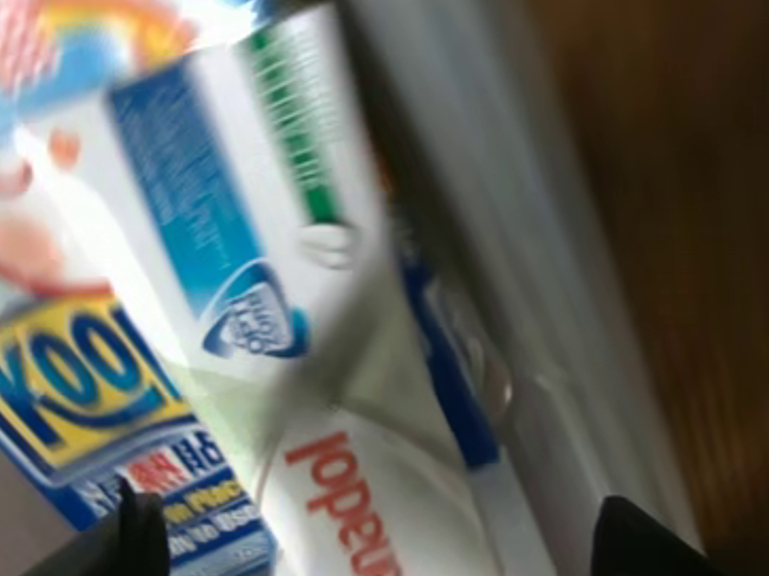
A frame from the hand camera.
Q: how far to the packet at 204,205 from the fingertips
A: About 78mm from the packet at 204,205.
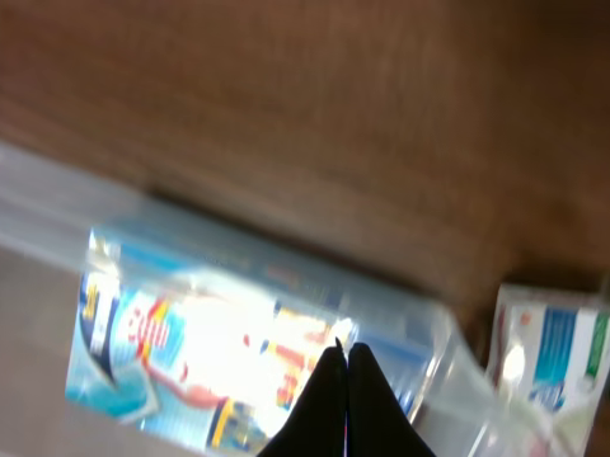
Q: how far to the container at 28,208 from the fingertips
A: About 234mm from the container at 28,208.
